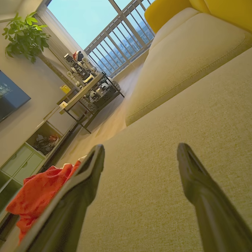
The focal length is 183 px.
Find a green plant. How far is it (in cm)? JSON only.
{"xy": [25, 38], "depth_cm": 305.8}
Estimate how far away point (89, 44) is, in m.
4.005
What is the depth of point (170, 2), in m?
2.375
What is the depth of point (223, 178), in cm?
20.5
